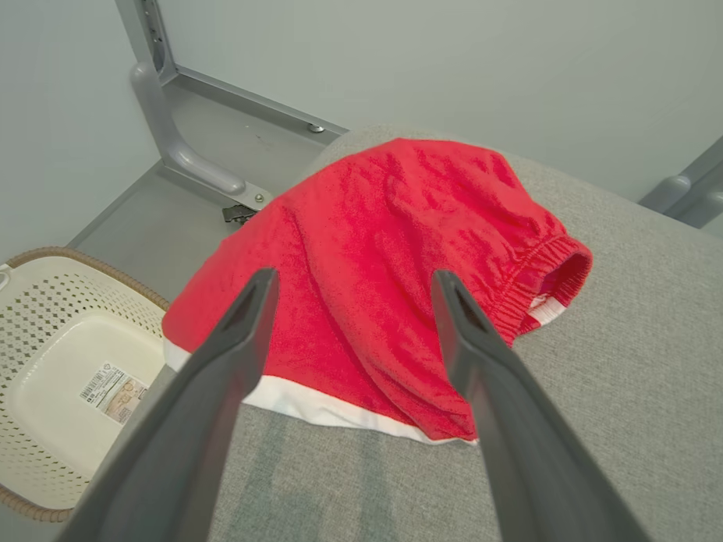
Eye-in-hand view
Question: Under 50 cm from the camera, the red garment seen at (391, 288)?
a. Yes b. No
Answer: a. Yes

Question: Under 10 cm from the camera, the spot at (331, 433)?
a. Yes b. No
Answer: b. No

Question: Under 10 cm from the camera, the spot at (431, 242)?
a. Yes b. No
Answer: b. No

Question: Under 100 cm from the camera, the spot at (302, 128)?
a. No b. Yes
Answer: b. Yes

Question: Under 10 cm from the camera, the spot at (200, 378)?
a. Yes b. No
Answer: a. Yes

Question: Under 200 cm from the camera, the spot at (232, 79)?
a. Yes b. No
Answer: a. Yes

